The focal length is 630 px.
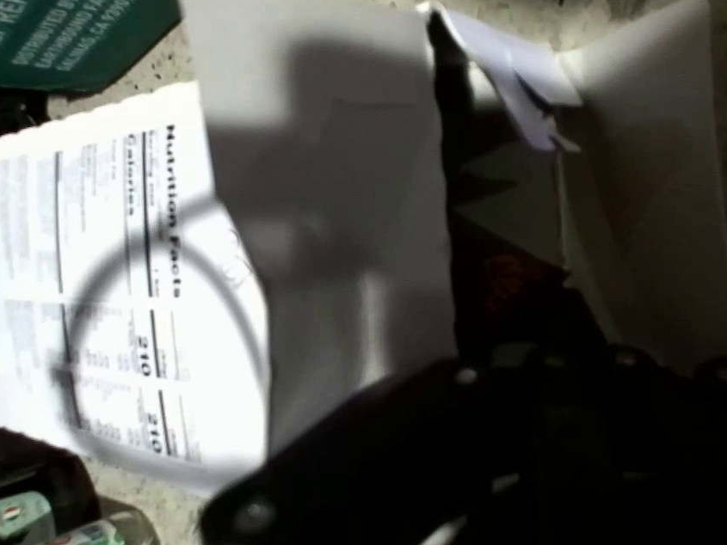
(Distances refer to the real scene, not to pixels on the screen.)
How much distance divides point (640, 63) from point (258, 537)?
138mm

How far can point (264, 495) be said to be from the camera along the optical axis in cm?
9.2

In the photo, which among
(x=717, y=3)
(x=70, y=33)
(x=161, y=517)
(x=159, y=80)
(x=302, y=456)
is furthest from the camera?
(x=161, y=517)

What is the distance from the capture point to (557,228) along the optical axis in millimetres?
169

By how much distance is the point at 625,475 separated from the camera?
9.7 cm

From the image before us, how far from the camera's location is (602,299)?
163mm

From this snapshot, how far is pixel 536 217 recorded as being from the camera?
0.556 feet

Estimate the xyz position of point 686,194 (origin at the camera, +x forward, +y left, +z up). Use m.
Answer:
(0.147, -0.079, 0.019)

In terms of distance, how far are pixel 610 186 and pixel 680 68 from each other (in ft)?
0.108

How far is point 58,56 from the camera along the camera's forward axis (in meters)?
0.279

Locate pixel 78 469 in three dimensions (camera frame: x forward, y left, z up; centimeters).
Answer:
(38.0, 15.9, -11.1)

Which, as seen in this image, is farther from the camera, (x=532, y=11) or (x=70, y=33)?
(x=70, y=33)

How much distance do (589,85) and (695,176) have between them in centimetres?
3.7

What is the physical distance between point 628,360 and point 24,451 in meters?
0.337

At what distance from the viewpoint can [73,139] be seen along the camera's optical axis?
0.195m

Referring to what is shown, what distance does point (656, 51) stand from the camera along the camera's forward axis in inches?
5.85

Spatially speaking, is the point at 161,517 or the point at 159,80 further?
the point at 161,517
